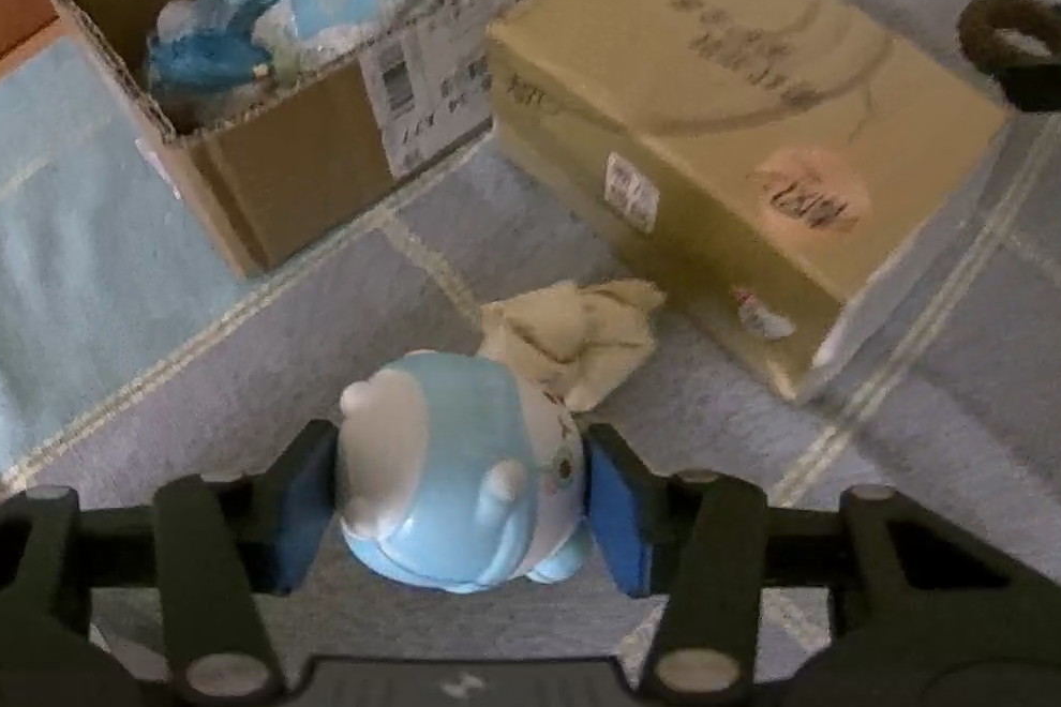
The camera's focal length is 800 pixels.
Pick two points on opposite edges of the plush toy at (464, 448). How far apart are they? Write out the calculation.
Real size ~ 4.4 cm
Edges: (464, 355), (464, 595)
Apparent size = 595 - 355 = 240 px
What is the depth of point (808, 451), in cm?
20.2
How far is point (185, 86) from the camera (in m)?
0.231
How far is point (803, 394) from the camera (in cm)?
20.2
